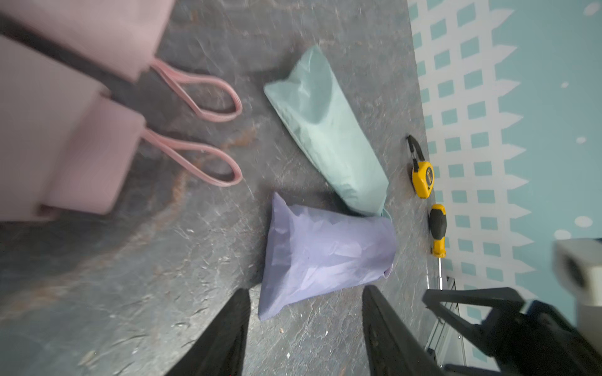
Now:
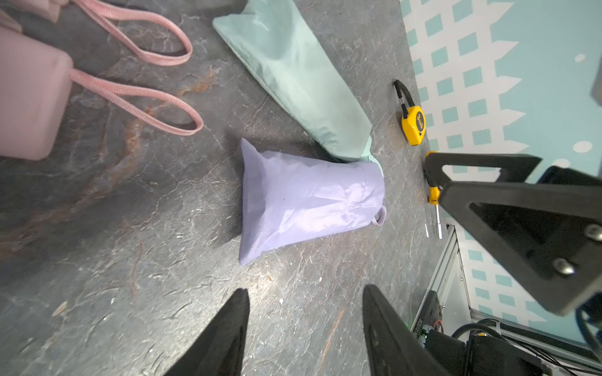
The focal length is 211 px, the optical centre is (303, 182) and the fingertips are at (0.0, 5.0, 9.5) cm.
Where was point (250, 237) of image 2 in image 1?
[273, 293]
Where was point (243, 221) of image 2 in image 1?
[264, 272]
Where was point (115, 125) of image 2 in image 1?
[166, 175]
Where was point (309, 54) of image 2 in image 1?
[342, 119]
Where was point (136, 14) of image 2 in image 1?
[201, 80]
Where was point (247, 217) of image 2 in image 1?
[270, 271]
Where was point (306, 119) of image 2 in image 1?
[332, 175]
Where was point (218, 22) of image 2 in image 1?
[268, 88]
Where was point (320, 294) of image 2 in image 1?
[325, 349]
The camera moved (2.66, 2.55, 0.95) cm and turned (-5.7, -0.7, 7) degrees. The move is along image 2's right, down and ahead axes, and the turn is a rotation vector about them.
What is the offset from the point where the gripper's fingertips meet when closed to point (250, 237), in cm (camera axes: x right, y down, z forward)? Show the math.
Match in image 1: (273, 293)
Lens distortion: small
Corrected for the turn = (273, 293) rotated by (5.7, 0.7, -7) degrees = (289, 270)
Shift in x = 289 - 250 = 39 px
Pixels from centre = 289 - 303 = -14 px
Depth = (focal length × move right - pixels from centre × move ahead) / shift = (211 × 2.66 - (-14) × 0.95) / 39 = (561.26 - (-13.3)) / 39 = 574.56 / 39 = 14.7 cm
Right of the camera ≈ -3.7 cm
Down from the camera ≈ 3.6 cm
From the fingertips = (right, down, depth) - fingertips = (-3.7, 3.6, 14.7) - (0.0, 5.0, 9.5) = (-3.7, -1.4, 5.2) cm
Between the fingers? no
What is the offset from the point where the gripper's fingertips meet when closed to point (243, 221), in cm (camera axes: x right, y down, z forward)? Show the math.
Match in image 1: (264, 272)
Lens distortion: small
Corrected for the turn = (264, 272) rotated by (5.7, 0.7, -7) degrees = (278, 252)
Shift in x = 278 - 243 = 35 px
Pixels from centre = 278 - 303 = -25 px
Depth = (focal length × move right - pixels from centre × move ahead) / shift = (211 × 2.66 - (-25) × 0.95) / 35 = (561.26 - (-23.75)) / 35 = 585.01 / 35 = 16.7 cm
Right of the camera ≈ -4.8 cm
Down from the camera ≈ 2.9 cm
From the fingertips = (right, down, depth) - fingertips = (-4.8, 2.9, 16.7) - (0.0, 5.0, 9.5) = (-4.8, -2.1, 7.2) cm
Between the fingers? no
